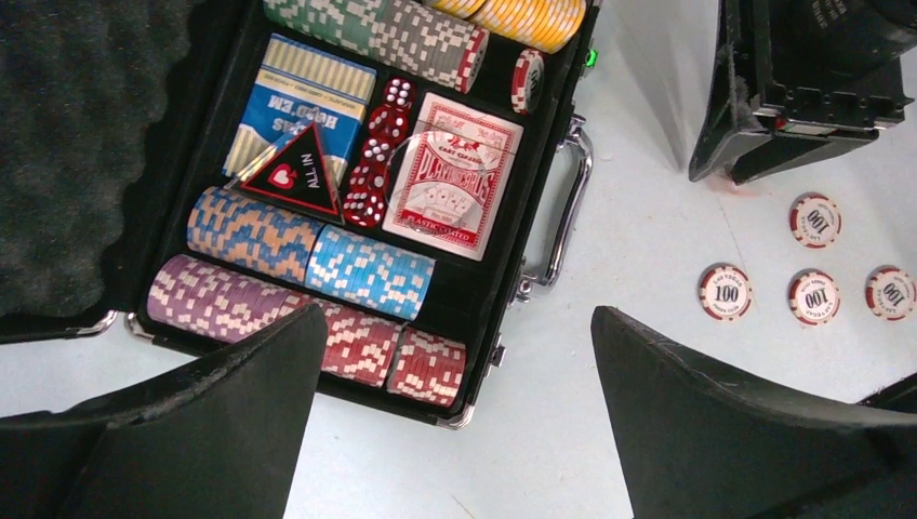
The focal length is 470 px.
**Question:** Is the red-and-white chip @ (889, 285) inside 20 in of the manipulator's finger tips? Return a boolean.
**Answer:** True

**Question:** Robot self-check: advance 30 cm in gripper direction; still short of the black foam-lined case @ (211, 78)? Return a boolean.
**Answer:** False

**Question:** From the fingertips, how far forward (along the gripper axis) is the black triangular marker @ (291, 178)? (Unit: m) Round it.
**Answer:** About 0.13 m.

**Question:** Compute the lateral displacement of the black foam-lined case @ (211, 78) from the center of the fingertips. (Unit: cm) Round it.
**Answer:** 14 cm left.

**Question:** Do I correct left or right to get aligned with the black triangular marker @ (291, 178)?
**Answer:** Left.

